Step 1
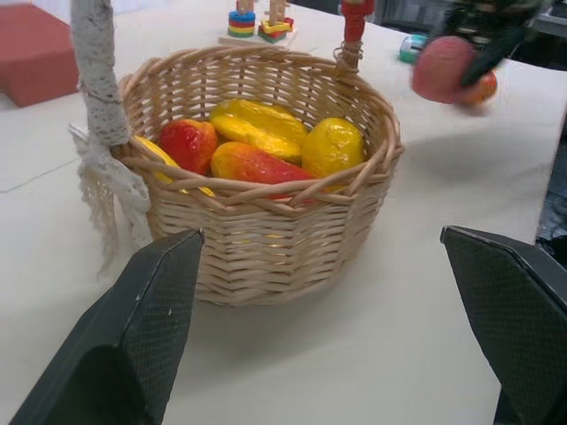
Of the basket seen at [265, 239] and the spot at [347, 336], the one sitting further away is the spot at [347, 336].
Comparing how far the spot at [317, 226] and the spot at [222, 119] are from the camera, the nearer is the spot at [317, 226].
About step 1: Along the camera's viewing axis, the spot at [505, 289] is 0.073 meters out.
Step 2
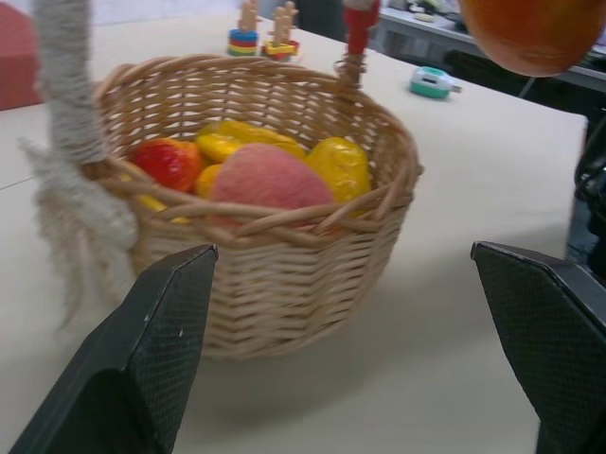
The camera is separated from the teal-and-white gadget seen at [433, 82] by 0.606 meters.
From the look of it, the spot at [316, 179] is 0.206 meters from the camera.
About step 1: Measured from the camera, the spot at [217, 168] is 0.279 meters away.
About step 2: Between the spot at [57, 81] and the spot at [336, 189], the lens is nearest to the spot at [57, 81].
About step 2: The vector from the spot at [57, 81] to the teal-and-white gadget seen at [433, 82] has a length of 0.589 meters.
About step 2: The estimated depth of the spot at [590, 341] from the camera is 0.060 meters.
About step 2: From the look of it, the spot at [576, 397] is 0.063 meters from the camera.
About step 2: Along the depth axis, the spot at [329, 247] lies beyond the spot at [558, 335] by 0.096 meters.
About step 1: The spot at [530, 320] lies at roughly 0.066 meters from the camera.
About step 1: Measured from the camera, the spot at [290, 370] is 0.211 meters away.
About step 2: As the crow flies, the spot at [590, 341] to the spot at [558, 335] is 0.007 meters.
